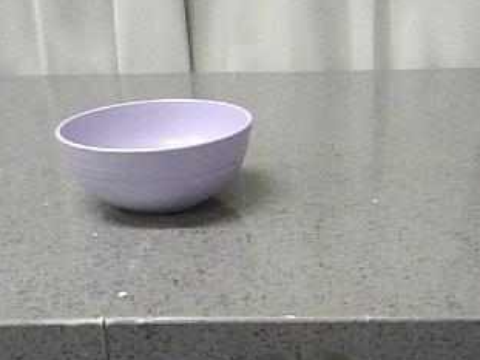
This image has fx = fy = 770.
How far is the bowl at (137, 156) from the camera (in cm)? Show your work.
Actual size ≈ 11.3 cm
Edge pixels: (67, 156), (243, 156)
Apparent size = 243 − 67 = 176 px
Distance = focal length × actual size ÷ apparent size = 770 × 11.3 ÷ 176 = 49.4 cm
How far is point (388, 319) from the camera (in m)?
0.391
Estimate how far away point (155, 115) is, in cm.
58.9
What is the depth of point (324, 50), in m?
0.986
